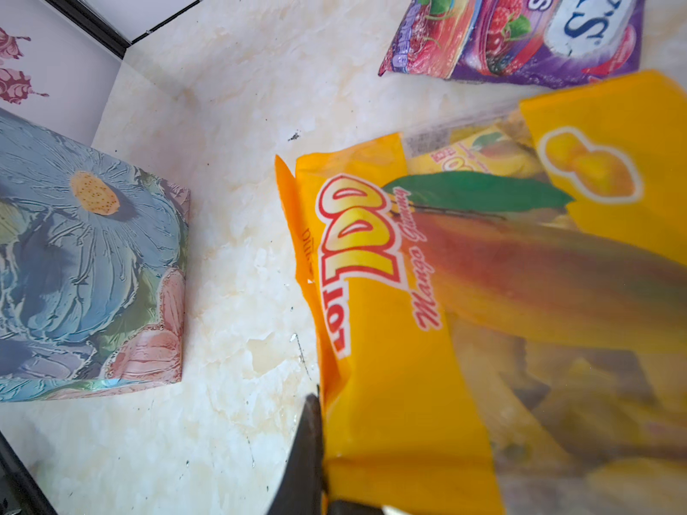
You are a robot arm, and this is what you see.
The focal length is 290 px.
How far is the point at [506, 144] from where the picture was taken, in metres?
~0.186 metres
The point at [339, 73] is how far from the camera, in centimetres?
~27.5 centimetres
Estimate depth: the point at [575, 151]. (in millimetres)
~166 millimetres
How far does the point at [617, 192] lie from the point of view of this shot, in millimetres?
~154 millimetres
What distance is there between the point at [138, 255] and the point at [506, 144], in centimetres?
~29.1 centimetres
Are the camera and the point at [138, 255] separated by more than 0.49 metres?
No
